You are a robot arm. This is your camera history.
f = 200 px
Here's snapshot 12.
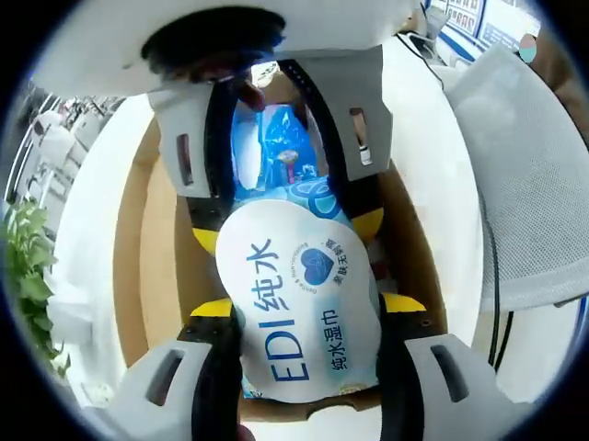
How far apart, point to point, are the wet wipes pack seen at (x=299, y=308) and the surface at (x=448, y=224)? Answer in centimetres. 20.8 centimetres.
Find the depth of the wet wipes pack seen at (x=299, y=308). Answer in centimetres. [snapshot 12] 7.9 centimetres.
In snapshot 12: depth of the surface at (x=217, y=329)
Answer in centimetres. 6.7 centimetres.
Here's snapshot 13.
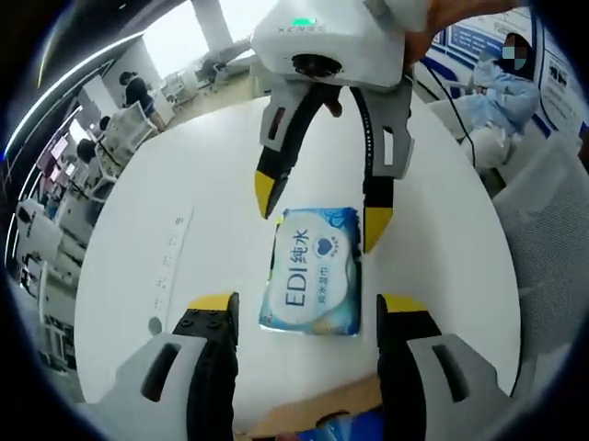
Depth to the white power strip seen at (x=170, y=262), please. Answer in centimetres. 28.5 centimetres.
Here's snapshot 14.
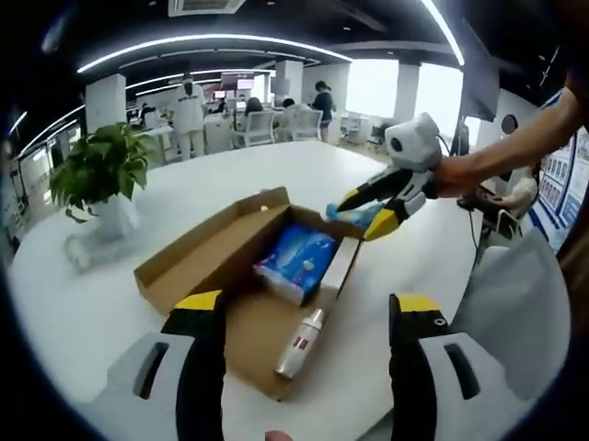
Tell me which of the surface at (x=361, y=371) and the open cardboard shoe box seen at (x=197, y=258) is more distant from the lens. The open cardboard shoe box seen at (x=197, y=258).
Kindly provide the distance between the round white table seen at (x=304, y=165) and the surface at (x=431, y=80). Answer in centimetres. 515.7 centimetres.
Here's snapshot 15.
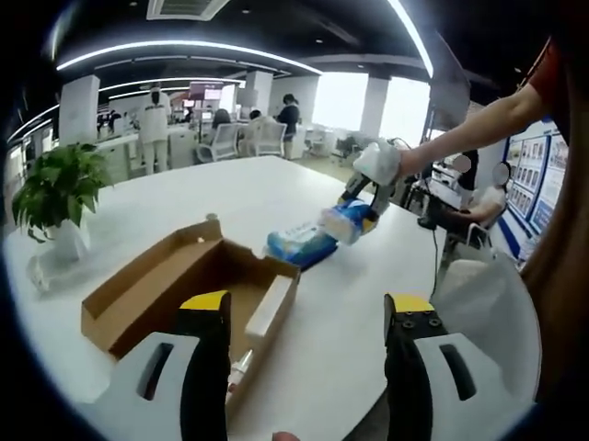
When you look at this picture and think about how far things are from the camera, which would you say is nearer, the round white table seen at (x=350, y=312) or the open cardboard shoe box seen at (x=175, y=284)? The open cardboard shoe box.
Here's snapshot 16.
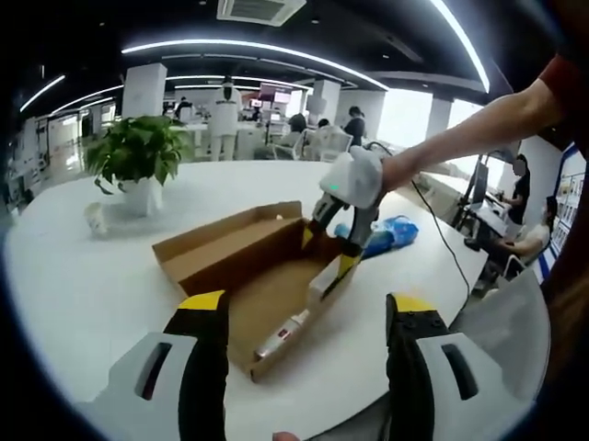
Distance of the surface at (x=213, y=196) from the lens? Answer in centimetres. 63.8 centimetres.
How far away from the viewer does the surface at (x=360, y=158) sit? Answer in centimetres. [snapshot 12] 8.4 centimetres.
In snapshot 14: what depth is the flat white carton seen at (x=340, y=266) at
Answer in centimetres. 28.0 centimetres.
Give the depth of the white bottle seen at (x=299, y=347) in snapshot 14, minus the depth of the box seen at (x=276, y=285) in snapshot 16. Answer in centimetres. -14.8 centimetres.
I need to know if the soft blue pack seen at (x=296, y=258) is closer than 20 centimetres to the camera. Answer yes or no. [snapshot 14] No.
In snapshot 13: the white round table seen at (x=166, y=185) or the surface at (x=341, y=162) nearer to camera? The surface at (x=341, y=162).
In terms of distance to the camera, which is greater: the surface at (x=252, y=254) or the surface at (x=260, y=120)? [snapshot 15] The surface at (x=260, y=120).
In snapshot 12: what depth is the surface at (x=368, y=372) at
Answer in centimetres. 6.6 centimetres.
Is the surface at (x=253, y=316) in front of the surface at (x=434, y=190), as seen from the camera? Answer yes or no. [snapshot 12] Yes.
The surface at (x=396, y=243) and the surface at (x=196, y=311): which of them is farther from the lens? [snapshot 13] The surface at (x=396, y=243).
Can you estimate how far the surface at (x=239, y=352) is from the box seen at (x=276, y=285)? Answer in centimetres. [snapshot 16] 15.2 centimetres.
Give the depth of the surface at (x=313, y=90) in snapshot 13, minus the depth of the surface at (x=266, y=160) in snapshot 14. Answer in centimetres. -76.8 centimetres.
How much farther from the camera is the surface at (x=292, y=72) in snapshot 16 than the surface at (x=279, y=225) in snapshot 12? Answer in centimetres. 515.0 centimetres.
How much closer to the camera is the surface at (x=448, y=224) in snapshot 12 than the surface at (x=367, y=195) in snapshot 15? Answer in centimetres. 70.5 centimetres.
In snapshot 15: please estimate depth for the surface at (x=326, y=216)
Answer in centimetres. 38.9 centimetres.
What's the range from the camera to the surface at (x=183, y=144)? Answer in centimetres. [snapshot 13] 51.6 centimetres.
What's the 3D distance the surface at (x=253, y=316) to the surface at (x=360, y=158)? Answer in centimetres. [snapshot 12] 8.9 centimetres.
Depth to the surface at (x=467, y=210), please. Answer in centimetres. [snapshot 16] 72.5 centimetres.
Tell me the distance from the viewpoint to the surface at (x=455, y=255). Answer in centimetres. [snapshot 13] 21.0 centimetres.
